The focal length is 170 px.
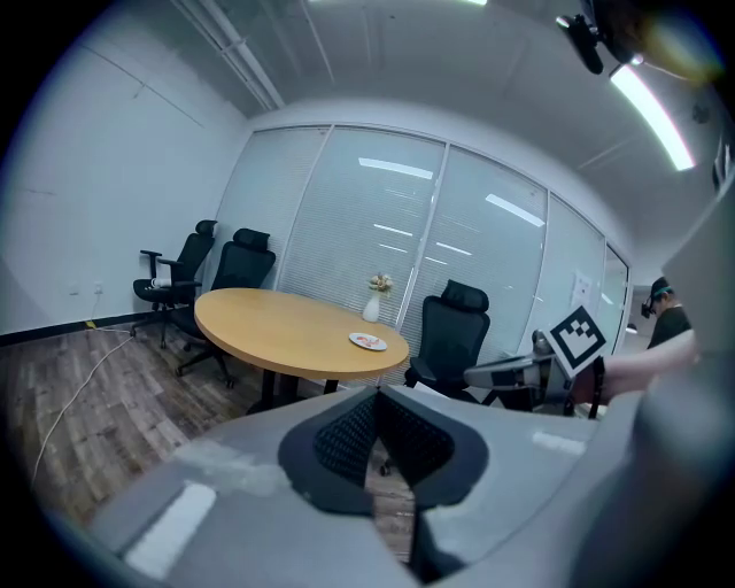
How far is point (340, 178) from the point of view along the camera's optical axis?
1284 mm

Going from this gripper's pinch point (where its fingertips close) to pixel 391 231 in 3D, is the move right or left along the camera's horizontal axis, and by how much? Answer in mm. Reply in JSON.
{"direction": "right", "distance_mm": 148}

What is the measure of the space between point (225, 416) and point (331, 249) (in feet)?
4.441

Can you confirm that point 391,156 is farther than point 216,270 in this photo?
No

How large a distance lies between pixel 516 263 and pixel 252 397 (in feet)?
7.355

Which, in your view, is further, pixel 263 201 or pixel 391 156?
pixel 263 201

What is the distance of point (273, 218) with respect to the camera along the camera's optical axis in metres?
1.364

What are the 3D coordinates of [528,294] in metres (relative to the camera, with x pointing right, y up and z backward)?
(1.327, 0.012, -1.157)

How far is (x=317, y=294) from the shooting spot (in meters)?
1.363

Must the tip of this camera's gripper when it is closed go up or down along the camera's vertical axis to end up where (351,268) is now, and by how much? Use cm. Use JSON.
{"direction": "up", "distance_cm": 26.8}

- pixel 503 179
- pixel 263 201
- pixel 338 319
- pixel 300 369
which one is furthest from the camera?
pixel 263 201

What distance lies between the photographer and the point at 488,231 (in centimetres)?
117.2

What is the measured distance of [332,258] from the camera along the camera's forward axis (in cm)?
133.3

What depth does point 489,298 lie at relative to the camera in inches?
47.30

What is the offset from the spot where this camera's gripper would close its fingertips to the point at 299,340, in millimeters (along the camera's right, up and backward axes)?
(-230, -85, -398)

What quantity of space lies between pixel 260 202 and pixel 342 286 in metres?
1.172

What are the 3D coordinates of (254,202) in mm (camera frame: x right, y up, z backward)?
(-1128, 909, -1381)

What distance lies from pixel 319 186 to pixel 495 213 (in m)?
1.482

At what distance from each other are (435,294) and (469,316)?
290 mm

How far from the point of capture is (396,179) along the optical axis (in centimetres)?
123.3

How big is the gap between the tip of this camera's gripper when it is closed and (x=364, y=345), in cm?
52.4

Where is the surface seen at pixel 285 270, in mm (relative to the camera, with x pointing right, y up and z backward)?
(-728, 219, -1386)

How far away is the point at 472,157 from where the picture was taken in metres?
1.147

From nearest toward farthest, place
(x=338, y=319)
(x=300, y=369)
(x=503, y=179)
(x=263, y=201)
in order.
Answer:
(x=300, y=369) → (x=338, y=319) → (x=503, y=179) → (x=263, y=201)

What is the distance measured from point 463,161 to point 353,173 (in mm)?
956

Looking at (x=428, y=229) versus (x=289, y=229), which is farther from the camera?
(x=289, y=229)

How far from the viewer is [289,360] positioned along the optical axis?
382 millimetres
